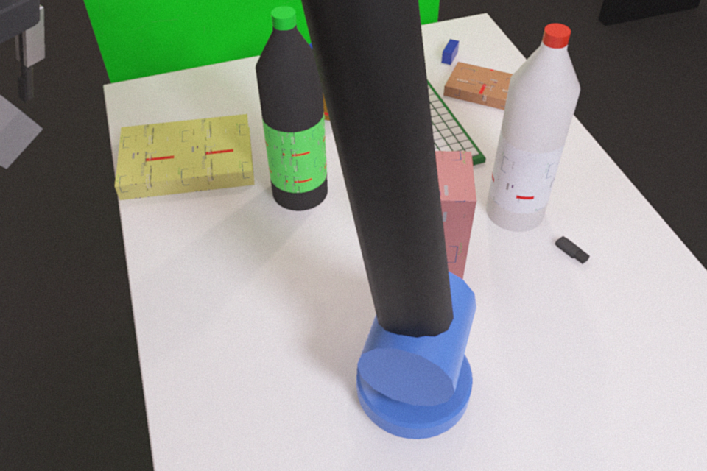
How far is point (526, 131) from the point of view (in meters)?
0.888

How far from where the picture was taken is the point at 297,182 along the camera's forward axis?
39.88 inches

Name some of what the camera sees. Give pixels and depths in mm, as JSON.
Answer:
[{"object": "book", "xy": [184, 157], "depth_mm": 1098}]

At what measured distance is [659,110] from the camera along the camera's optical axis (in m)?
2.629

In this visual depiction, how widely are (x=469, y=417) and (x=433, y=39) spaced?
2.678 ft

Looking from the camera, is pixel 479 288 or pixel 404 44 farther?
pixel 479 288

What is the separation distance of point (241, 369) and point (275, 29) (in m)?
0.430

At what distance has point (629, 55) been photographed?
9.420 ft

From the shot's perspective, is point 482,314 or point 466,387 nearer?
point 466,387

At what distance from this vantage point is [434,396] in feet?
2.418

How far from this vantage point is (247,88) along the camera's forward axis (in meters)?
1.267

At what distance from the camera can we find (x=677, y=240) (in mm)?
1011

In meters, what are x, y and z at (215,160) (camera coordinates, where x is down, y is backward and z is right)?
(-0.120, -1.092, -0.219)

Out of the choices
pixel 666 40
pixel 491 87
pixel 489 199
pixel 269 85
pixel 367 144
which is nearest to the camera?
pixel 367 144

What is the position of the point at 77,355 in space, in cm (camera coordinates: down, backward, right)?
(33.7, -192.7, -77.2)

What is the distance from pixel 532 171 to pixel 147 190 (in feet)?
1.899

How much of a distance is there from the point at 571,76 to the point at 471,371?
382mm

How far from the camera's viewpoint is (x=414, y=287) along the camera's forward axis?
0.647 m
